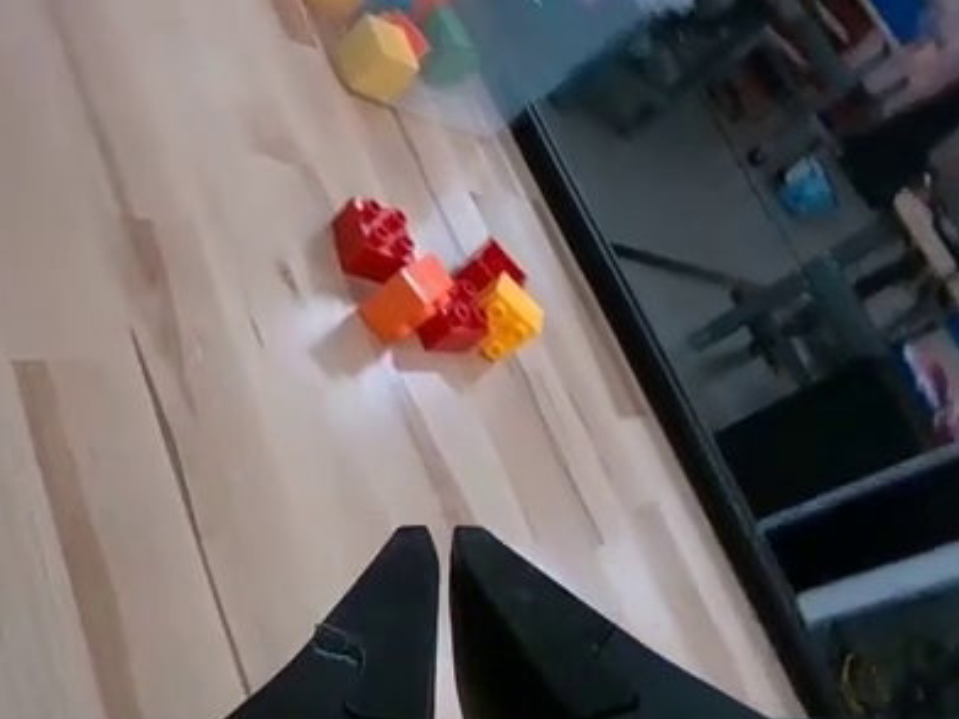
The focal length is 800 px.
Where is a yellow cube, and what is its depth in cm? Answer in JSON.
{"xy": [513, 310], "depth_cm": 40.5}
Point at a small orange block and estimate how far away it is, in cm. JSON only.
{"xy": [403, 303], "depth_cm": 35.9}
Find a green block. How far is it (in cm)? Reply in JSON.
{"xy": [452, 55], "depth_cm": 48.5}
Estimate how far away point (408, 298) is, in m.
0.36
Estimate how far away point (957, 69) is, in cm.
387.5
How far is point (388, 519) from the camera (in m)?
0.32
